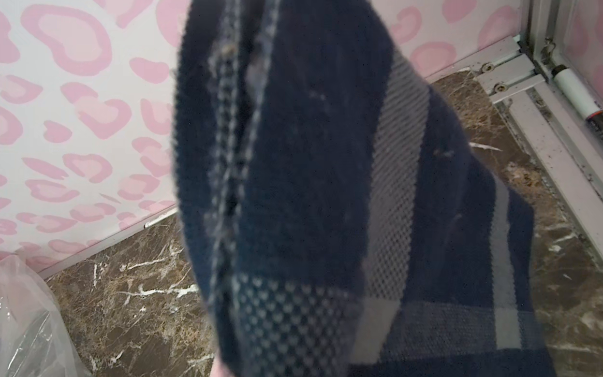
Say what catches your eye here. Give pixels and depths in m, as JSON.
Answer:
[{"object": "dark marker", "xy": [602, 131], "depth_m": 0.317}]

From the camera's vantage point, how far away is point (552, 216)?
28.1 cm

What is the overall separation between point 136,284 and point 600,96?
2.025 feet

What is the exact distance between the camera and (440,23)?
13.74 inches

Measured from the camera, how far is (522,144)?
0.318 m

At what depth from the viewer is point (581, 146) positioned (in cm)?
30.5

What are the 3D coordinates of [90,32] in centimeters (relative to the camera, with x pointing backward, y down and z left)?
(-29.5, -13.7, 19.9)

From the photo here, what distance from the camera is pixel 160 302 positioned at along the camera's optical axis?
0.453 m

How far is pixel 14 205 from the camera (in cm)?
48.2

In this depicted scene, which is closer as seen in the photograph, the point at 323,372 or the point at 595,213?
the point at 323,372

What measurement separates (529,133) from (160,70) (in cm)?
37.8

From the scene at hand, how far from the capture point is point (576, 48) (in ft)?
1.139

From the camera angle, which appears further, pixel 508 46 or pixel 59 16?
pixel 508 46

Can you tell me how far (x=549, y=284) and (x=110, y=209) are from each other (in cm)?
57.8

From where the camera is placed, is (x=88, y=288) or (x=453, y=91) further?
(x=88, y=288)

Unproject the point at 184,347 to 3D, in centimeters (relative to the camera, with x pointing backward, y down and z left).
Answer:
(-40.5, 18.6, 14.7)

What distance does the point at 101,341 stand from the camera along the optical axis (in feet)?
1.571

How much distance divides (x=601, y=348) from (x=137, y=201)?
0.567m
